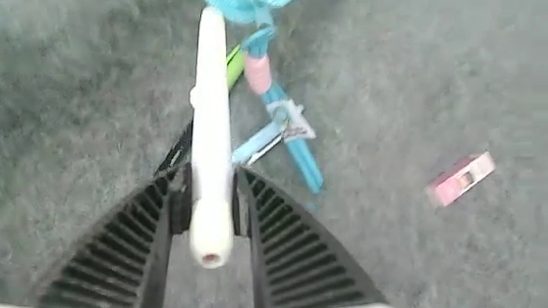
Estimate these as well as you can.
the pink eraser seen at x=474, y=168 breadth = 2.1 cm
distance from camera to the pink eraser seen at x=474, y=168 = 36.9 cm
